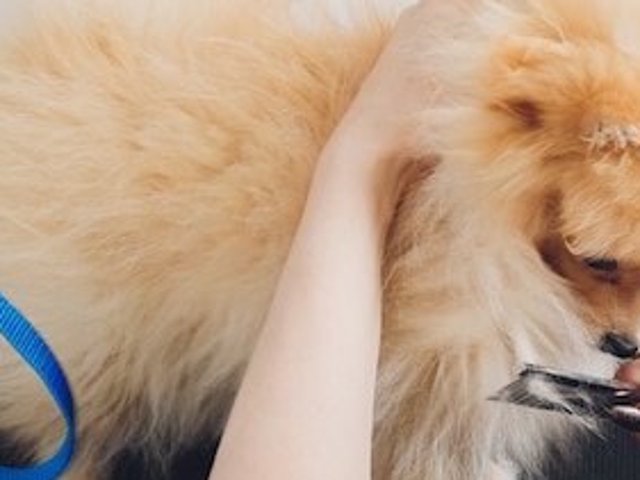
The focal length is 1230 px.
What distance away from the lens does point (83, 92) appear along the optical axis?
0.85 m

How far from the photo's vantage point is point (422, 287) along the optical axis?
2.60 ft

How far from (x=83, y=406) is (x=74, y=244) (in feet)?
0.50

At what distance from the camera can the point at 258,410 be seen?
2.14 feet

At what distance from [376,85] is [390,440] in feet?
0.87

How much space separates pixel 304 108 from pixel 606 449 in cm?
48

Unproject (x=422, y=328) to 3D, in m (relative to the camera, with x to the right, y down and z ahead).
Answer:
(0.07, 0.06, 0.80)

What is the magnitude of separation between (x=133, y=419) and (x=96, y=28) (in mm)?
316

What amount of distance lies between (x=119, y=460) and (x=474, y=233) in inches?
19.5

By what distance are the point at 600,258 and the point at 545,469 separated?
1.25 ft

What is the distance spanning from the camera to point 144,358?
91 centimetres

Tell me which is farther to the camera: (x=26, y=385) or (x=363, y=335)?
(x=26, y=385)

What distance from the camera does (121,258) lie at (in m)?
0.85

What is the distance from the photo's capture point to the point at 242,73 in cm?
83

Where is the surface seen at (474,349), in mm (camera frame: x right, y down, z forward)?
(101, 71, 795)

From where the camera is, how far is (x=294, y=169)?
0.81 meters

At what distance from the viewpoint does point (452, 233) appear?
773mm

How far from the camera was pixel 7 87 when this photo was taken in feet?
2.83

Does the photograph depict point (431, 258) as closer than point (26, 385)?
Yes

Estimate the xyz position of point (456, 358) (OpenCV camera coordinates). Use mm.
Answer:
(90, 78, 802)

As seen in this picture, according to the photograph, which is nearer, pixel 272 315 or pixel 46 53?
pixel 272 315
